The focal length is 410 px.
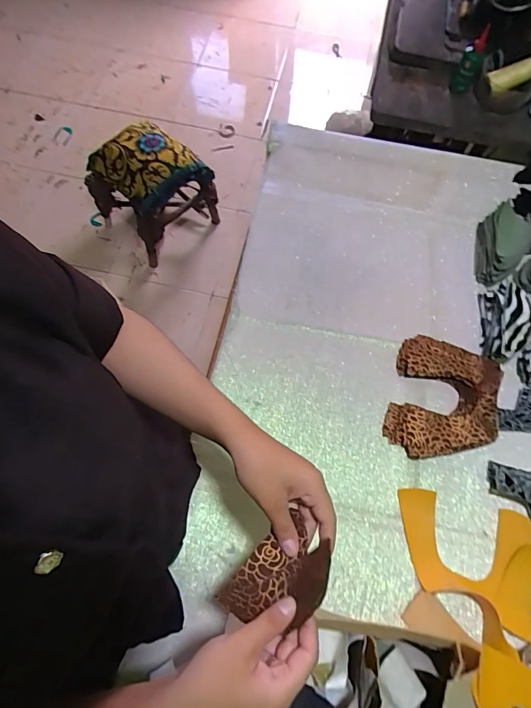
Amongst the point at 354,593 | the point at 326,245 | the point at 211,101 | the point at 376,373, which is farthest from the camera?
the point at 211,101

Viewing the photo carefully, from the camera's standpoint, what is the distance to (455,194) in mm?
753

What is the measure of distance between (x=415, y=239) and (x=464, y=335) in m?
0.203

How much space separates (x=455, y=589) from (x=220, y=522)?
30.5cm

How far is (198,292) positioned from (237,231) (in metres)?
0.340

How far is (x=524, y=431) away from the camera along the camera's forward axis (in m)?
0.595

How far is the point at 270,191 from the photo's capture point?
76.4cm

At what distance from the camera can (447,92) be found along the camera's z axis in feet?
2.931

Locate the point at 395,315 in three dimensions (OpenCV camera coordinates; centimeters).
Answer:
(21.2, -6.2, 66.0)

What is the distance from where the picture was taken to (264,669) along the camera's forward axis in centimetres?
30.8

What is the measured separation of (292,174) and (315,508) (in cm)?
62.8

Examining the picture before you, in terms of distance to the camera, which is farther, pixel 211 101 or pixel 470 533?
pixel 211 101

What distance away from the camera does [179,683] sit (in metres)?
0.304

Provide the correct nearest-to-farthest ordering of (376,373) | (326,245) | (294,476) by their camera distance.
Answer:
(294,476) → (376,373) → (326,245)

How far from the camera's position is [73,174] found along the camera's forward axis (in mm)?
1751

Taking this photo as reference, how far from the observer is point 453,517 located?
1.811ft

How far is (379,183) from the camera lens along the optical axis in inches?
30.04

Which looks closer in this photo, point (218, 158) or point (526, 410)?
point (526, 410)

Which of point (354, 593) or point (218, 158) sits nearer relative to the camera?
point (354, 593)

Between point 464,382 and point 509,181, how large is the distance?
441mm

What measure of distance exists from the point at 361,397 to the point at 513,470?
0.724ft

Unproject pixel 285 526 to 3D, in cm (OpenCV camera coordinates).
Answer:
(1.8, 15.4, 36.1)

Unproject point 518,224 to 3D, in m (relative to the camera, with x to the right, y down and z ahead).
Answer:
(0.407, -0.207, 0.651)
